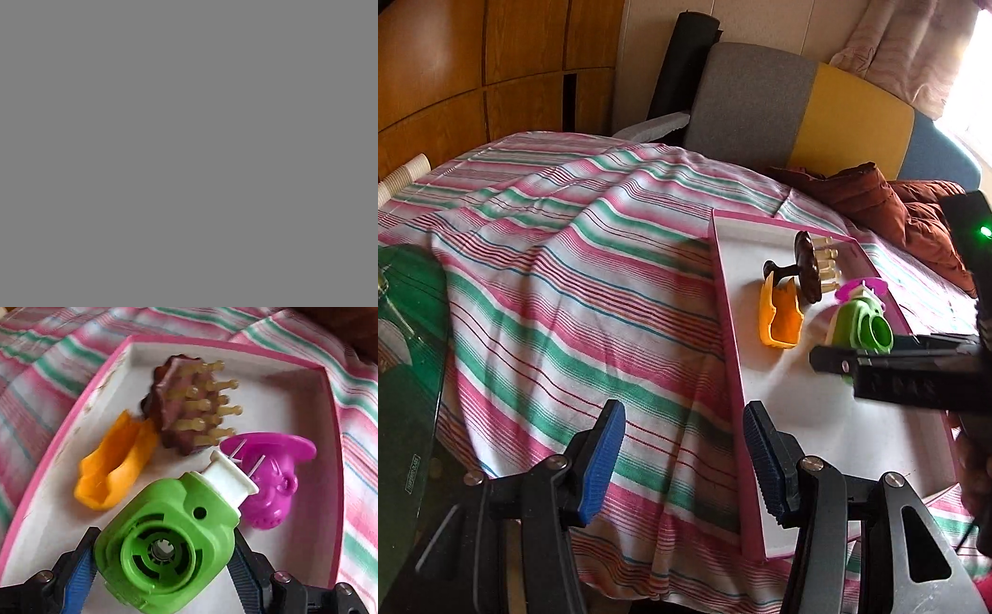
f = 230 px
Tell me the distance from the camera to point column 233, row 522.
8.9 cm.
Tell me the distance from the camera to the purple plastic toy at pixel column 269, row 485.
11.5 cm.
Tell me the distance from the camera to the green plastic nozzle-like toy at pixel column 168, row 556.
8.5 cm.
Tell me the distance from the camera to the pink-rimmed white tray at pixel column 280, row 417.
17.3 cm.
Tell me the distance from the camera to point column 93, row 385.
16.7 cm.
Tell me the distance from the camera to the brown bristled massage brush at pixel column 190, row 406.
12.1 cm.
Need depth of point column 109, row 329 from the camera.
26.3 cm.
